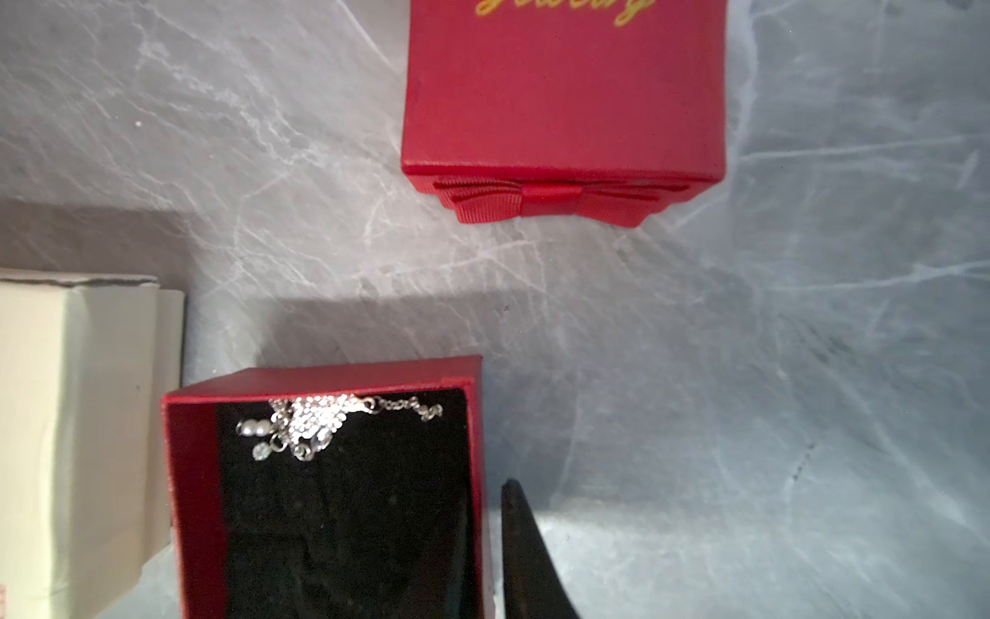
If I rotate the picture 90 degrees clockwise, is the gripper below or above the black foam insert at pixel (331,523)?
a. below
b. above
a. below

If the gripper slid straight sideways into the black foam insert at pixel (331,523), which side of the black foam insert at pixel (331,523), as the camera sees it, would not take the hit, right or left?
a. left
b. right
a. left

